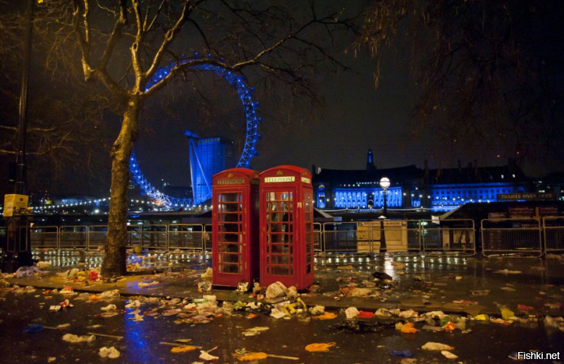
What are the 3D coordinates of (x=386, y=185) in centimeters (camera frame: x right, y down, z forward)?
(495, 15, 1916)

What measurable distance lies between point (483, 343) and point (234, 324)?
3.52 meters

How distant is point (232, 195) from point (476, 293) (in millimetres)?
5335

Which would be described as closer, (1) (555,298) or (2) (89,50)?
(1) (555,298)

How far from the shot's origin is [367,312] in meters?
6.81

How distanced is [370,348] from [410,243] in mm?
14159

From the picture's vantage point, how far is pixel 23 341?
5.55 meters

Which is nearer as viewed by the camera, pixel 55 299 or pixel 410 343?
pixel 410 343

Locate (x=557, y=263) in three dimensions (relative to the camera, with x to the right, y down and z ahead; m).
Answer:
(8.16, 2.41, 12.00)

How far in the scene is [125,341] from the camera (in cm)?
550

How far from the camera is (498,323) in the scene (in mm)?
6090

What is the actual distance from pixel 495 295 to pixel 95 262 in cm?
1306

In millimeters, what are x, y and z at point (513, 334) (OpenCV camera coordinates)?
(3174, 2082, 5547)

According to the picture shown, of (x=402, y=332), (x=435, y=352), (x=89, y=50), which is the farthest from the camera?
(x=89, y=50)

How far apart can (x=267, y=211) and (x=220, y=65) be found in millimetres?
5815

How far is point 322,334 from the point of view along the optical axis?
223 inches

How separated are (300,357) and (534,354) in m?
2.72

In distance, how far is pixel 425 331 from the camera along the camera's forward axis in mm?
5781

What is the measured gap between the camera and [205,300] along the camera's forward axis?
7.62m

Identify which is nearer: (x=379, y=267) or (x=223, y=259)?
(x=223, y=259)

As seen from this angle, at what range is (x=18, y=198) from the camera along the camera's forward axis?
1181 cm

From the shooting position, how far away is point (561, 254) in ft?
45.5

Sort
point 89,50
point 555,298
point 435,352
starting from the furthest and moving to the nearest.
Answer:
point 89,50, point 555,298, point 435,352
